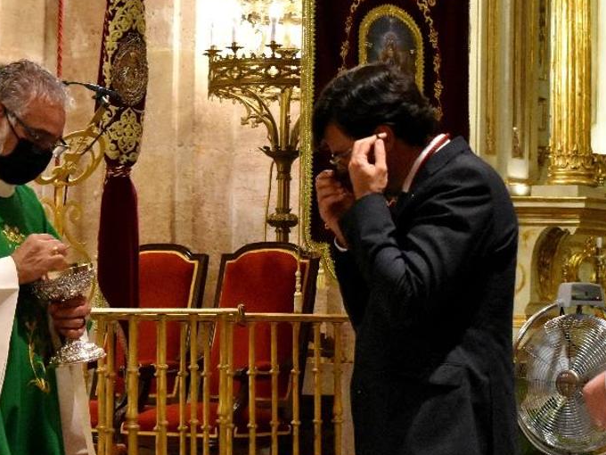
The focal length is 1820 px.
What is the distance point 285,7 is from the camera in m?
9.74

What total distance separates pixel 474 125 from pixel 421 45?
1.11m

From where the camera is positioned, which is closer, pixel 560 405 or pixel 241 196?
pixel 560 405

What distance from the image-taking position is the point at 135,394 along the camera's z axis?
706 centimetres

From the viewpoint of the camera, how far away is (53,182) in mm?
7458

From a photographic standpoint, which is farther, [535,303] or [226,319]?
[535,303]

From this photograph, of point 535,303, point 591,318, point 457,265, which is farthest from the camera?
point 535,303

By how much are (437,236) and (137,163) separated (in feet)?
21.5

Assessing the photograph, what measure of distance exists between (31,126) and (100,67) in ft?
9.74

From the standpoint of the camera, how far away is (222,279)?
30.9 ft

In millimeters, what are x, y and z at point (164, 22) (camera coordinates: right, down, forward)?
(-763, -1126, 10011)

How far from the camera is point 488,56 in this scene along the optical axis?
31.7ft

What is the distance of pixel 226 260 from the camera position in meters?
9.48

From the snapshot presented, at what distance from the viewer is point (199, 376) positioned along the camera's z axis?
30.5 ft

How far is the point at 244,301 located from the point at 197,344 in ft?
4.61

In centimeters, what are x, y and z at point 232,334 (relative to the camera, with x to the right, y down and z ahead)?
(-29, 43, 738)

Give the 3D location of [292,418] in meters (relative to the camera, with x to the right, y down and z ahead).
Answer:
(-0.04, 0.82, 7.82)

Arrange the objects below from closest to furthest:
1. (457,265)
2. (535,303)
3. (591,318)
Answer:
(457,265) < (591,318) < (535,303)

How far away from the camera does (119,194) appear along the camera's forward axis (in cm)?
788

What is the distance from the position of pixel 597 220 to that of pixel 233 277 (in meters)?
2.01

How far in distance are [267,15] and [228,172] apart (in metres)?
0.96

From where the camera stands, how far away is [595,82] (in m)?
10.9

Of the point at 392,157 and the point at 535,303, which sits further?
the point at 535,303
